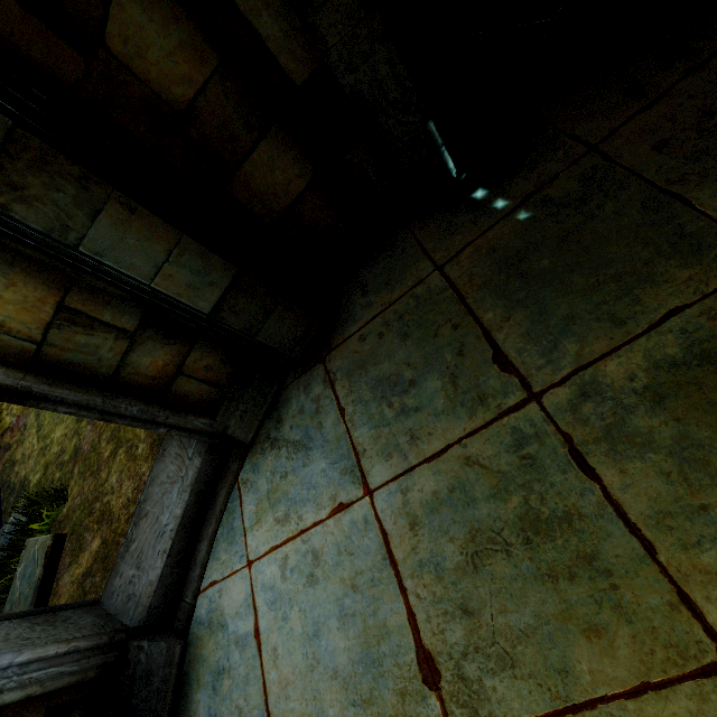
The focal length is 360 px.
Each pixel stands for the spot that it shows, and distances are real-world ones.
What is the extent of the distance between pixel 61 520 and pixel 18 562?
557mm

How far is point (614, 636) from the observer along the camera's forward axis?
140 centimetres

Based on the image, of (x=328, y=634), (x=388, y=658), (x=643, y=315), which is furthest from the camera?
(x=328, y=634)

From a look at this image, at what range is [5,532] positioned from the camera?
4.87 meters

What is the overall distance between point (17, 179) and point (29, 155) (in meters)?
0.11

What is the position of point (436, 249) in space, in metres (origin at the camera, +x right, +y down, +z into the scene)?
(0.56, -0.79, 2.60)

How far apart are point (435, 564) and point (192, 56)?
9.66ft

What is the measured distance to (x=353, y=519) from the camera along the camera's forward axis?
2.22 m

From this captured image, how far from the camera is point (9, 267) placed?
186 cm

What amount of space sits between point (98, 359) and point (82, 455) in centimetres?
398

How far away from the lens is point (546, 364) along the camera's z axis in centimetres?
190

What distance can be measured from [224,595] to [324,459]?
4.09 feet

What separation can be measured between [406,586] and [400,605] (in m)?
0.10

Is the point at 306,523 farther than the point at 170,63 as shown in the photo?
Yes

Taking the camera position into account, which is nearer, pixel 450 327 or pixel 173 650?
pixel 450 327

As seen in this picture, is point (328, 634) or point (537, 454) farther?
point (328, 634)

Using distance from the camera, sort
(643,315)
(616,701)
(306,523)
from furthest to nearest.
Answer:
(306,523) → (643,315) → (616,701)

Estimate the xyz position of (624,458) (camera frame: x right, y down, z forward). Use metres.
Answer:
(1.17, 0.44, 1.57)

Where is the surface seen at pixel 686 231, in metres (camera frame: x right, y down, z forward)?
(1.59, -0.62, 1.74)

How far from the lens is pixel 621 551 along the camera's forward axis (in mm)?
1476

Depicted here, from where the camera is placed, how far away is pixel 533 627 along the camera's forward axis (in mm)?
1550

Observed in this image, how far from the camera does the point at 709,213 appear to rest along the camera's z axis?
5.62ft

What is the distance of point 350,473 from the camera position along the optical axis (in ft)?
7.72
